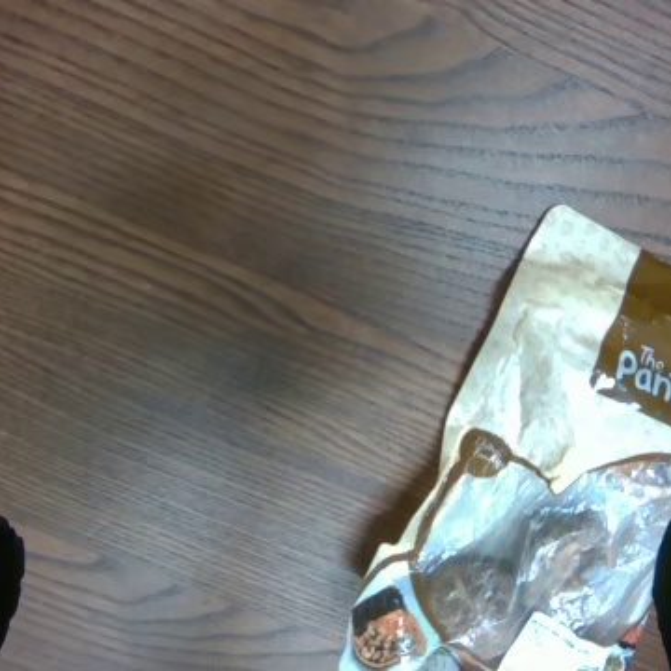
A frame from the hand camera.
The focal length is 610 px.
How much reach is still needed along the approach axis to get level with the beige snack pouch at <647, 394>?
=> The beige snack pouch at <647, 394> is 0.139 metres ahead.
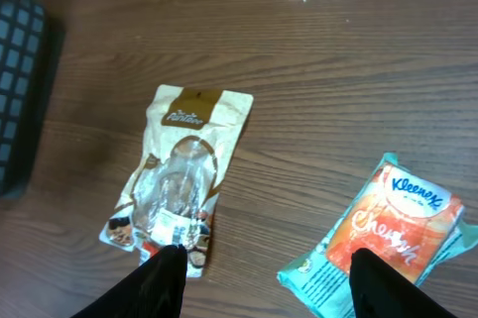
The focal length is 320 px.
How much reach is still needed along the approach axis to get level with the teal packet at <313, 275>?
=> The teal packet at <313, 275> is 0.093 metres ahead.
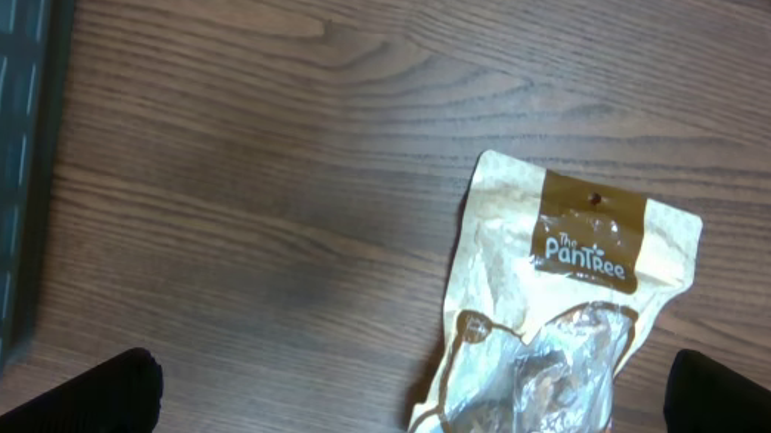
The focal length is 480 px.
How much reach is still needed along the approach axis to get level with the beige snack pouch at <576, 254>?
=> The beige snack pouch at <576, 254> is 0.177 metres ahead.
